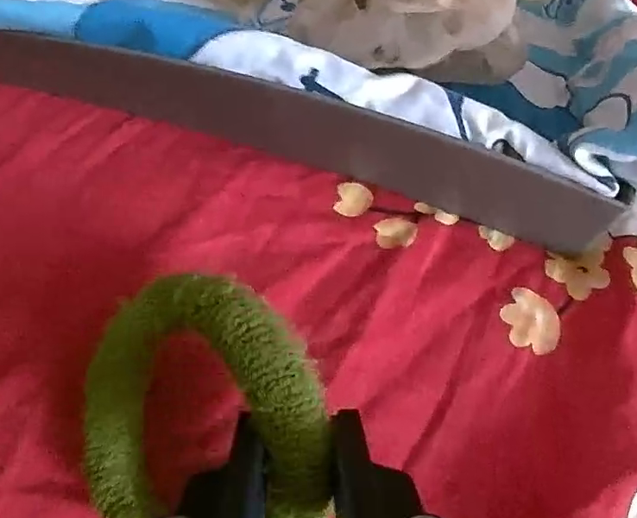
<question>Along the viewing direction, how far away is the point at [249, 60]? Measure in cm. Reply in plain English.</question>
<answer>The point at [249, 60] has a depth from the camera of 15.8 cm.</answer>
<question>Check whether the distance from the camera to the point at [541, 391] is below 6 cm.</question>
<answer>No</answer>
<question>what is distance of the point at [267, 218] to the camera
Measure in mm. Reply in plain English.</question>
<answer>The depth of the point at [267, 218] is 174 mm.</answer>
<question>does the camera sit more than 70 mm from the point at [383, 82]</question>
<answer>Yes</answer>
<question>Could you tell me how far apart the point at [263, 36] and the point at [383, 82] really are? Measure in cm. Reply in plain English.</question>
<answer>The segment joining the point at [263, 36] and the point at [383, 82] has a length of 4.1 cm.</answer>
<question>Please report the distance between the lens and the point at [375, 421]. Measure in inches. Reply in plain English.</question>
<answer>Along the camera's viewing axis, the point at [375, 421] is 5.7 in out.</answer>
